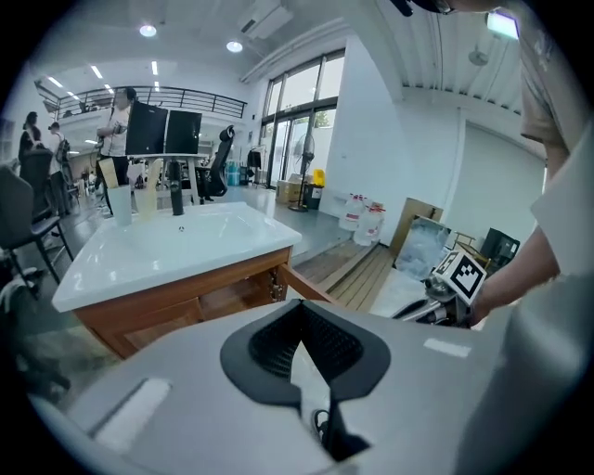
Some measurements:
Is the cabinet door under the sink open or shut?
Open
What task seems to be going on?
Possibly opening or closing the sink cabinet
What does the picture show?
A fisheye view over a gripper shows a white sink on a wooden cabinet in a large, bright room, with monitors, chairs and people in the background and someone's arm at the right.
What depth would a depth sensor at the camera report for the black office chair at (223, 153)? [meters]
1.31 m
